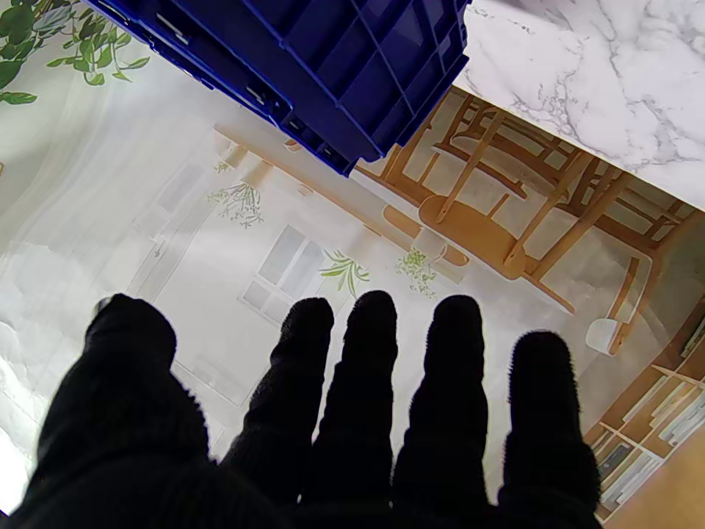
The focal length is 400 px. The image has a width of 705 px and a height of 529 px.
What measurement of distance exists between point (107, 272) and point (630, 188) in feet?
2.717

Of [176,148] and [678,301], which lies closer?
[678,301]

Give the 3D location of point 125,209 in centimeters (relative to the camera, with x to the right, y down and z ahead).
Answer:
(-39.6, -9.6, 68.4)

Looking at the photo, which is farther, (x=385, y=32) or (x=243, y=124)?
(x=243, y=124)

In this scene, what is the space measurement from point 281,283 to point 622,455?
57.0 centimetres

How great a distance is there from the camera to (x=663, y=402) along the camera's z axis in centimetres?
57.9

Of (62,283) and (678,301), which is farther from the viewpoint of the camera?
(62,283)

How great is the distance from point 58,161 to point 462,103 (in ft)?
2.332

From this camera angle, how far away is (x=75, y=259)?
68.2 centimetres

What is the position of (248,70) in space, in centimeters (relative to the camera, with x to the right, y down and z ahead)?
(-3.9, -7.3, 15.3)

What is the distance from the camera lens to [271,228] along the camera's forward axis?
0.642 metres

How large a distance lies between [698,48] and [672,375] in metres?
0.531

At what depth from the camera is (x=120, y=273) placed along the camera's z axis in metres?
0.667

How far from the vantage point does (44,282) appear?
68.9cm

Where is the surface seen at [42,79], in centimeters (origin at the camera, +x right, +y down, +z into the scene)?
(-56.7, -33.7, 71.5)

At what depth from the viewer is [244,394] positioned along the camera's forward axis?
63.6 cm

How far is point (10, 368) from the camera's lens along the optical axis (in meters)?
0.700

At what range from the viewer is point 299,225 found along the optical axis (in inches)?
25.08

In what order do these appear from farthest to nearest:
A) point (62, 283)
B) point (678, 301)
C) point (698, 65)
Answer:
point (62, 283) > point (678, 301) > point (698, 65)

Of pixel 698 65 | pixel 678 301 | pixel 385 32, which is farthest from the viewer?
pixel 678 301

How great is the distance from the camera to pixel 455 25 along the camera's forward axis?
0.222 meters

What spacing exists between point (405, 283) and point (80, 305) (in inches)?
22.05

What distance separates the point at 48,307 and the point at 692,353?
1025 mm
